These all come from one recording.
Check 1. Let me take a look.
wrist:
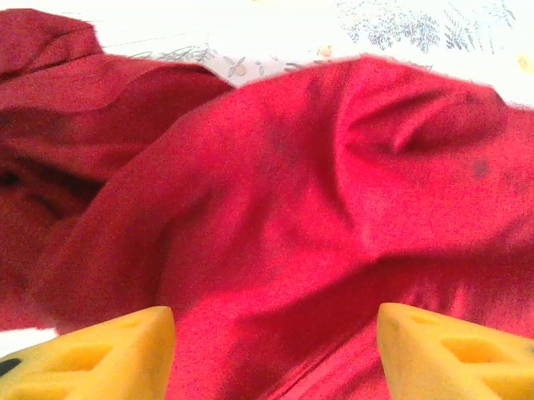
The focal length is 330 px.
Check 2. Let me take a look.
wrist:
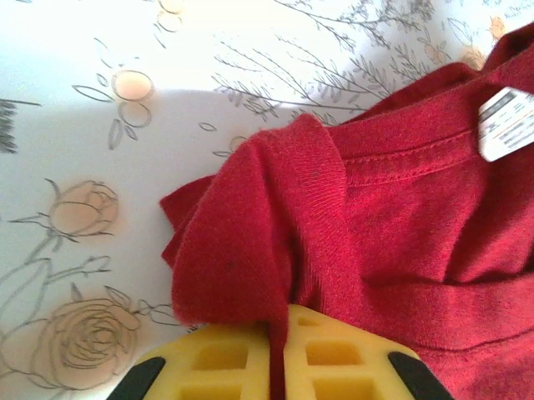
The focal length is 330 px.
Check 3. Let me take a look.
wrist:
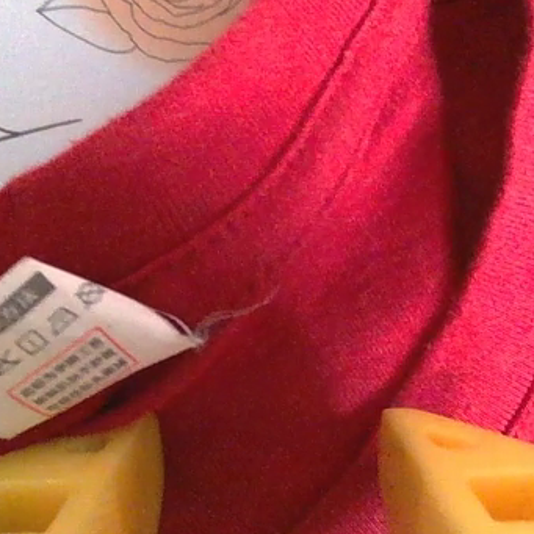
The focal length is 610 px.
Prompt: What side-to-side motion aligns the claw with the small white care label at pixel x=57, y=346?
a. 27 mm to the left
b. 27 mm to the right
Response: a

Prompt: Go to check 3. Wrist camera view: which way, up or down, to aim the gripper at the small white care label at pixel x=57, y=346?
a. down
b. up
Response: b

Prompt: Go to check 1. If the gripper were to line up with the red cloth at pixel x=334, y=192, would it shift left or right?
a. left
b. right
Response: b

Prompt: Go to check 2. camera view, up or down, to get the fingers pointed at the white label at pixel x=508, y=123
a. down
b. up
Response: b

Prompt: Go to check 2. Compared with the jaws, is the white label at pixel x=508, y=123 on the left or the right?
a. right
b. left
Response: a

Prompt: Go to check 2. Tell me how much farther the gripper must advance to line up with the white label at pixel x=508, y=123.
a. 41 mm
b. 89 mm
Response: a

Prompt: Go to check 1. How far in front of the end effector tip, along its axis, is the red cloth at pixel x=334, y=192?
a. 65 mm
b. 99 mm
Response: a

